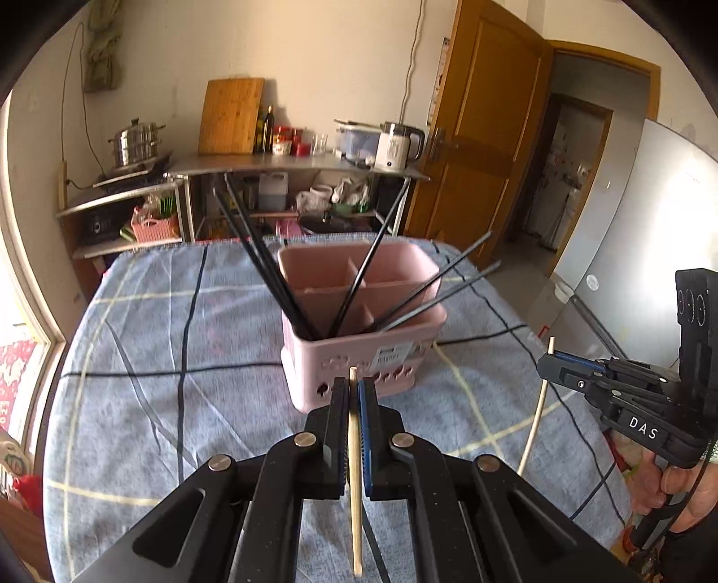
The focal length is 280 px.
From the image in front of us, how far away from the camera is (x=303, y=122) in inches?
48.41

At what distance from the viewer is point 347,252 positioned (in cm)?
27.3

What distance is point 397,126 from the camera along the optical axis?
1.01 meters

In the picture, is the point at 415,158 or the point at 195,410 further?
the point at 415,158

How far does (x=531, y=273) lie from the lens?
93.91 inches

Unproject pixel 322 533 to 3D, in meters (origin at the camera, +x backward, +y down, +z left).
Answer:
(-0.181, 0.189, 0.029)

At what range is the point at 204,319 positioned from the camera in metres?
0.34

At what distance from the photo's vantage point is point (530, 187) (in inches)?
98.22

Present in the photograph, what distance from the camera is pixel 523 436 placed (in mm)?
276

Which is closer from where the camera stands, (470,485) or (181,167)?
(470,485)

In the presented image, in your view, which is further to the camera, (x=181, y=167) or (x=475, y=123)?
(x=475, y=123)

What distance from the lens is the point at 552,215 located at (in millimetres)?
2898

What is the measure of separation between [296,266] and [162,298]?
0.26 metres

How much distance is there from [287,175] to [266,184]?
0.397 ft

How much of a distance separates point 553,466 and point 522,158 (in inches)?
71.71

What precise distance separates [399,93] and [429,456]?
1787mm

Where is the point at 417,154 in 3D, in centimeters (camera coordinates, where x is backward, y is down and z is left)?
(-111.9, -74.9, -29.0)
